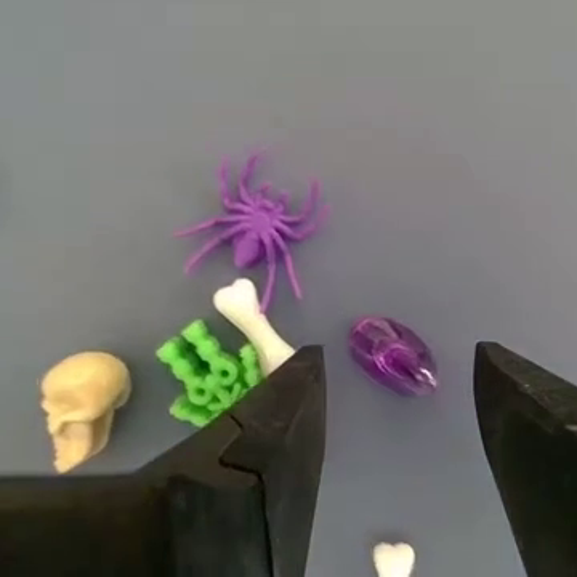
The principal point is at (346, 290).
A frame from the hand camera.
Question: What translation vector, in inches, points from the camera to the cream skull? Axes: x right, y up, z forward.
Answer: (-2.1, -0.9, 4.2)

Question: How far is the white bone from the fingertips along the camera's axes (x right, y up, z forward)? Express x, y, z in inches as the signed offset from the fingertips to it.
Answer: (-1.2, 0.5, 0.4)

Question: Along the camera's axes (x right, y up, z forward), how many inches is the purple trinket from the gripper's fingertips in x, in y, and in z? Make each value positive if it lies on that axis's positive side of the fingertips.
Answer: (0.0, 0.1, 0.6)

